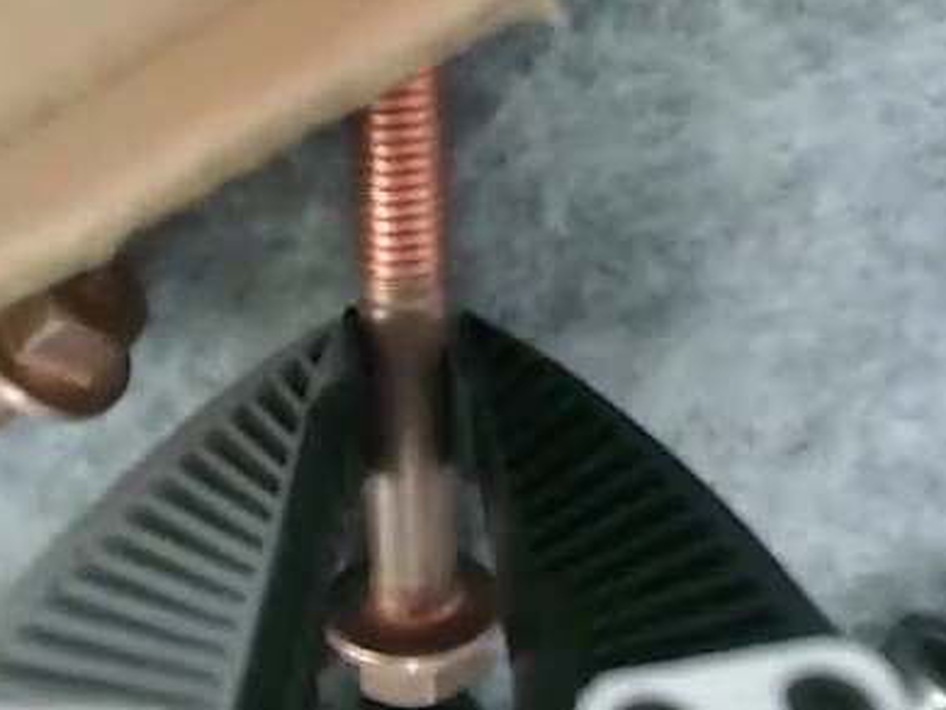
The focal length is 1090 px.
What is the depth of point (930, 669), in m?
0.129
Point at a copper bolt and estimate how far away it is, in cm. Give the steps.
Position in the image: (412, 621)
Opposite edges: (407, 706), (441, 121)
Span in pixels = √((441 − 407)² + (706 − 121)²) = 586 px
Actual span ≈ 6.6 cm
Distance from the camera = focal length × actual span ÷ span in pixels = 1090 × 6.6 ÷ 586 = 12.3 cm
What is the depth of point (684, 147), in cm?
11.6
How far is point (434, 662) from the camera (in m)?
0.122
